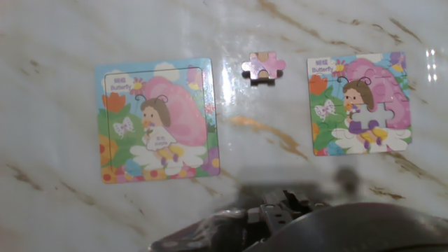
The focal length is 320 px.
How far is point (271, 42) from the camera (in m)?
0.40
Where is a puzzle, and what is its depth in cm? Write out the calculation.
Location: (357, 82)
Endpoints: (311, 108), (409, 100)
Size in pixels = √((409 − 311)² + (108 − 100)²) = 98 px
Physical size ≈ 12.0 cm
Distance = focal length × physical size ÷ size in pixels = 320 × 12.0 ÷ 98 = 39.2 cm
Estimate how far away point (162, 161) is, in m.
0.40
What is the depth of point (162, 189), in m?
0.40
